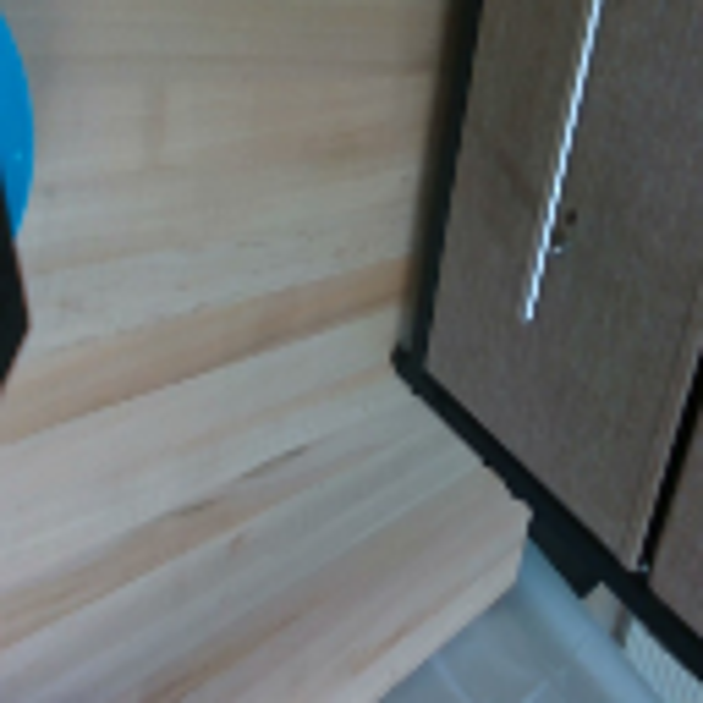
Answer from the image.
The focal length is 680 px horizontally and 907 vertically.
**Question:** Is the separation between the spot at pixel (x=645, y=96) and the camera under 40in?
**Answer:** yes

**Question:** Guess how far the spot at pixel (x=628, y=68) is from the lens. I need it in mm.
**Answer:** 430mm

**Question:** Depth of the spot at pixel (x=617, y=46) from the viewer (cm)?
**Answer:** 43.3cm

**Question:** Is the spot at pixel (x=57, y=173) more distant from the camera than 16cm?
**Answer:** yes

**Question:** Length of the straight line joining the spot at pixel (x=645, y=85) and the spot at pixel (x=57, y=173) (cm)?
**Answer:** 34.5cm

